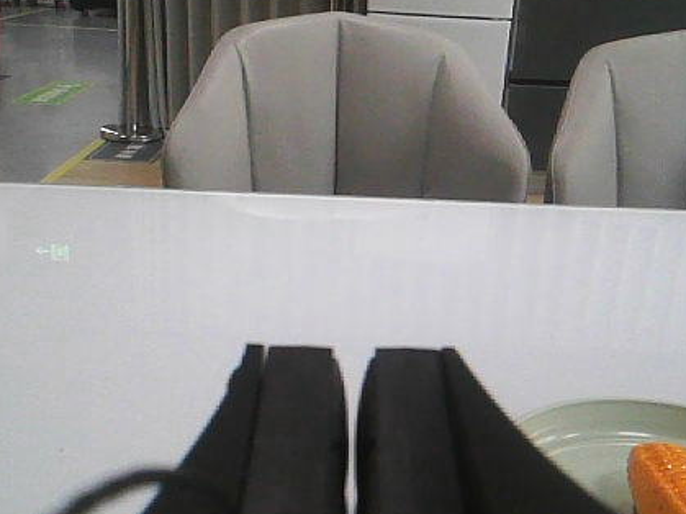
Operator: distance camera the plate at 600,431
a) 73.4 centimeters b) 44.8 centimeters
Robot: b
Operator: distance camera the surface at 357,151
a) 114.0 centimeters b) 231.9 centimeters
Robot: a
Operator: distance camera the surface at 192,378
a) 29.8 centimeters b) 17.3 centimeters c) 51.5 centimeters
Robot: c
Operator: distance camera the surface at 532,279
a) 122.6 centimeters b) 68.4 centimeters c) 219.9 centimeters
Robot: b
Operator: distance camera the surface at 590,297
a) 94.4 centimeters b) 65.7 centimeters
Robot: b
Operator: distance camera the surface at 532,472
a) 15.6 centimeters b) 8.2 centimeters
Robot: b
